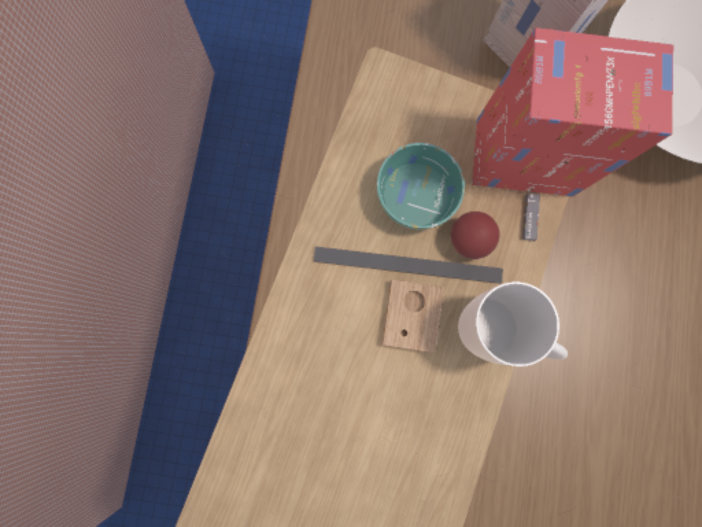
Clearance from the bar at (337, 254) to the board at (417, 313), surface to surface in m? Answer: 0.012
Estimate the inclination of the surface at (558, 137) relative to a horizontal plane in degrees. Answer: 90
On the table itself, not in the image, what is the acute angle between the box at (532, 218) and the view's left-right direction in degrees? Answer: 83
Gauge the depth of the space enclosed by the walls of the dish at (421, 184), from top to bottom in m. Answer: 0.039
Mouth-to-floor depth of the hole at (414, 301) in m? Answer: 0.010
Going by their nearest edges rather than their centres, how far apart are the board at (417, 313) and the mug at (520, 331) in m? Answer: 0.023
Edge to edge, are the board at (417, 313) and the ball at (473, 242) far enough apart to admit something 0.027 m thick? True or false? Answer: True
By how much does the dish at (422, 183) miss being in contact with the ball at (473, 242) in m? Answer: 0.007
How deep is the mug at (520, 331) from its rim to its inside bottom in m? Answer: 0.107
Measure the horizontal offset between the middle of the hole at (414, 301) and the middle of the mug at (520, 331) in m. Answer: 0.095
